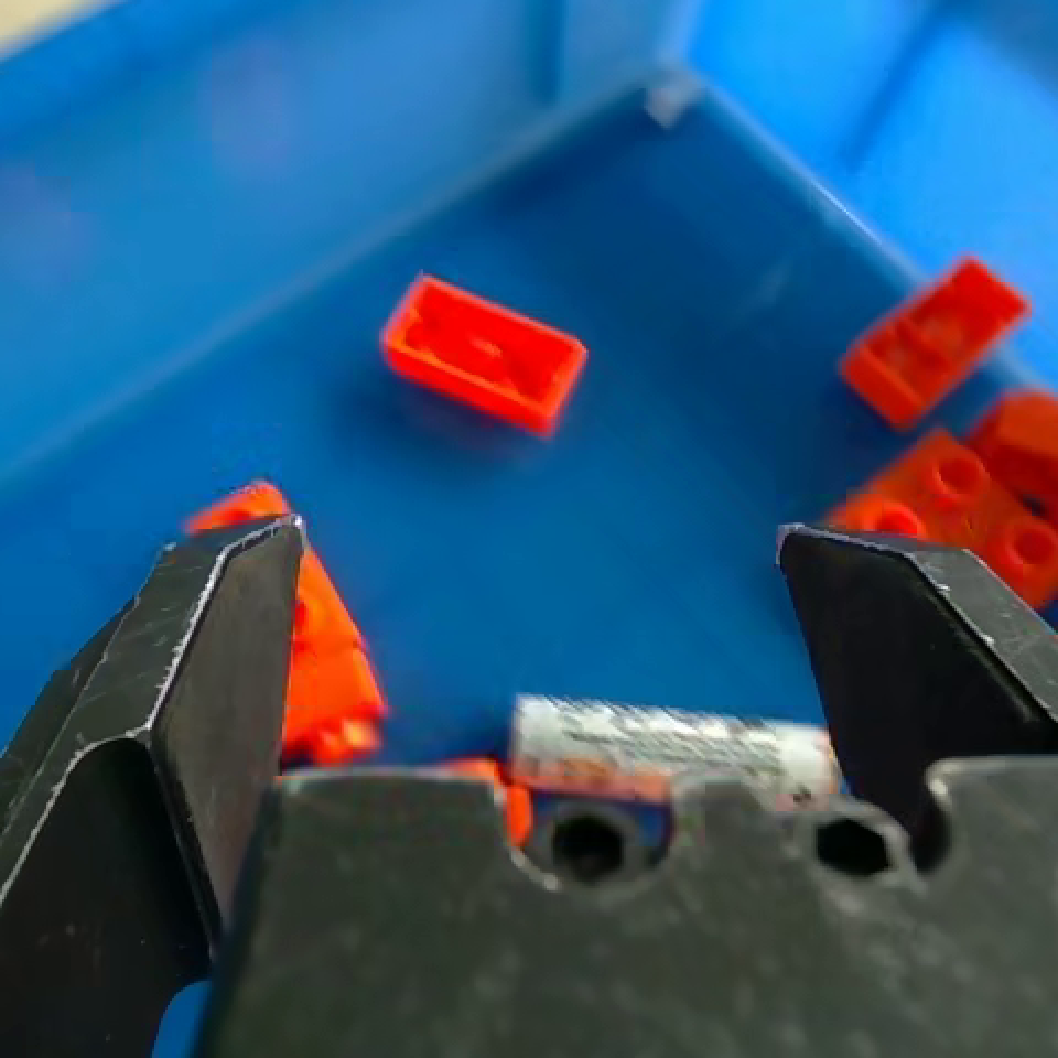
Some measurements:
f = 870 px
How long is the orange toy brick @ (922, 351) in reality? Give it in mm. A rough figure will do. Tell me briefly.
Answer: The longest visible dimension of the orange toy brick @ (922, 351) is 35 mm.
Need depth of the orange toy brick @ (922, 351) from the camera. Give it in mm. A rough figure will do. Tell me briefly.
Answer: The depth of the orange toy brick @ (922, 351) is 170 mm.
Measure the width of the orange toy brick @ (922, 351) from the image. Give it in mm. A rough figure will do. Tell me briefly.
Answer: From the image, the width of the orange toy brick @ (922, 351) is estimated at 19 mm.
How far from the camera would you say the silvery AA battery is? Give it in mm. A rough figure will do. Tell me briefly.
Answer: In this image, the depth of the silvery AA battery is roughly 140 mm.
